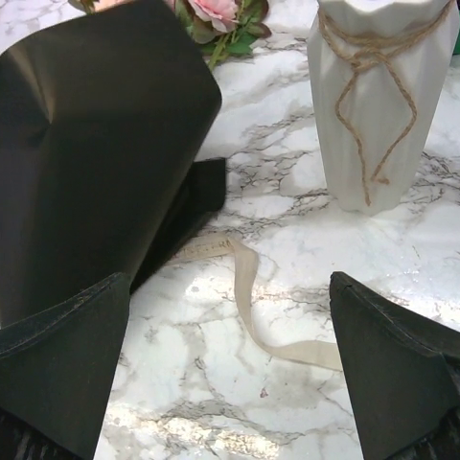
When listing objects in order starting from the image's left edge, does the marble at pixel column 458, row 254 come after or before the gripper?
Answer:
After.
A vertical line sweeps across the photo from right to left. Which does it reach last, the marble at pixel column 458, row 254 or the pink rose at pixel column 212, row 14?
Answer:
The pink rose.
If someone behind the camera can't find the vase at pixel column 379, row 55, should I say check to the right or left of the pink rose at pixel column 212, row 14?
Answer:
Right.
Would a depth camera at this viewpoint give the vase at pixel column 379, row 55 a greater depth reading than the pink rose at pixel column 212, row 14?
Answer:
No.
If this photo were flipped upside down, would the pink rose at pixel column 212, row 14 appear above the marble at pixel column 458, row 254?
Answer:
No.
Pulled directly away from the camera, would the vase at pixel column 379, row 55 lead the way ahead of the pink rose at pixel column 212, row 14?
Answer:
No.
